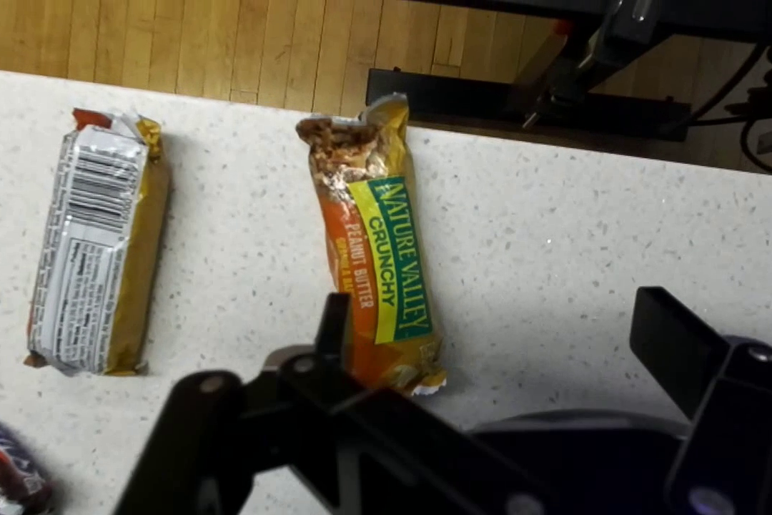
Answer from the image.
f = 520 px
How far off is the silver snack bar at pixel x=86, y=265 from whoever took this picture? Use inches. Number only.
8.5

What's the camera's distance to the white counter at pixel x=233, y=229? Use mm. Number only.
238

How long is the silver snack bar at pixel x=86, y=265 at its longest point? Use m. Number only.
0.111

